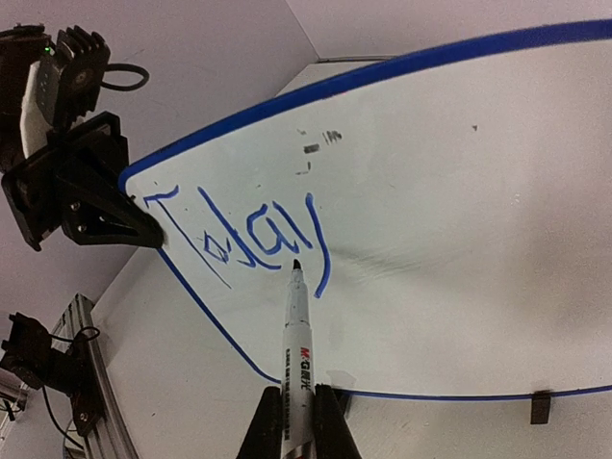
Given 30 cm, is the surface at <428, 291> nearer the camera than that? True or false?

true

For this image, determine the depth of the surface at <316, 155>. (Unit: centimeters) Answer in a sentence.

I'd estimate 12.0 cm.

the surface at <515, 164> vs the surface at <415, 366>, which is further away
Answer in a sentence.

The surface at <415, 366> is deeper.

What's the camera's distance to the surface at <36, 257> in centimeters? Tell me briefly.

About 47.9 cm.

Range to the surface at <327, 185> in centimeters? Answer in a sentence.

Its depth is about 12.7 cm.

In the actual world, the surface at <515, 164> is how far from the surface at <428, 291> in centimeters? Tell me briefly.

Straight line: 7.1 cm.

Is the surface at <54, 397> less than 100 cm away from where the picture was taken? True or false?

true

